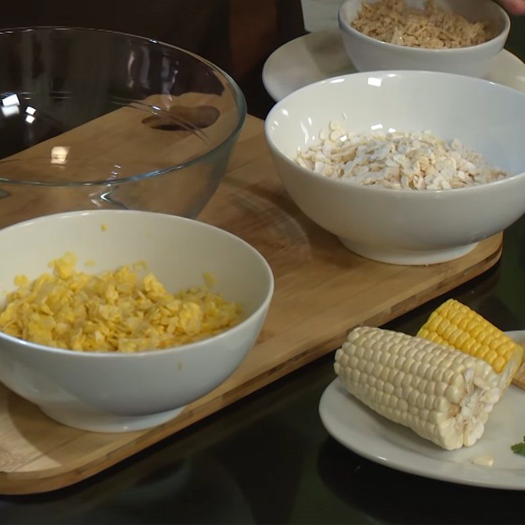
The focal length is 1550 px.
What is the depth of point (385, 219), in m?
1.11
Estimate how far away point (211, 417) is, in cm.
100.6
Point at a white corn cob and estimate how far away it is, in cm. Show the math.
Location: (419, 384)
Edges: (339, 349), (487, 415)
Span in the image = √((487 − 339)² + (415 − 349)²) = 162 px
Real span ≈ 10.0 cm
Depth = focal length × real span / span in the image = 1550 × 10.0 / 162 = 95.7 cm
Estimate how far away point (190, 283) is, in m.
1.05
